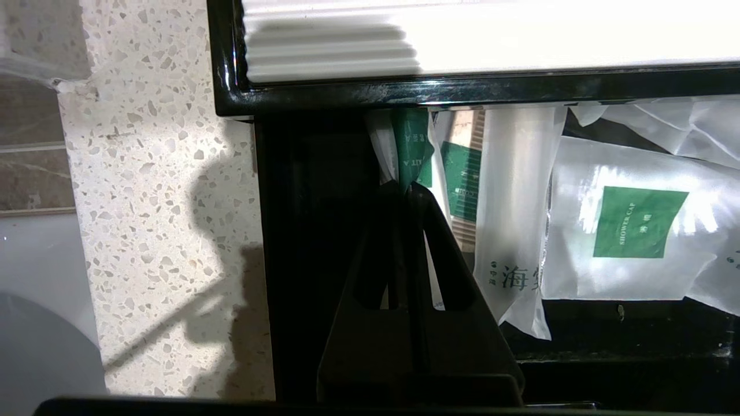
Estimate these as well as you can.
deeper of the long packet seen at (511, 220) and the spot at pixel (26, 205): spot at pixel (26, 205)
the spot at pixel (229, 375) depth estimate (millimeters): 189
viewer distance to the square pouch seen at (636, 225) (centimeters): 15.1
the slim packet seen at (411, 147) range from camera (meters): 0.131
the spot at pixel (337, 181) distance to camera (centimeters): 16.6
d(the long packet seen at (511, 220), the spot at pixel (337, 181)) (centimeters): 7.4
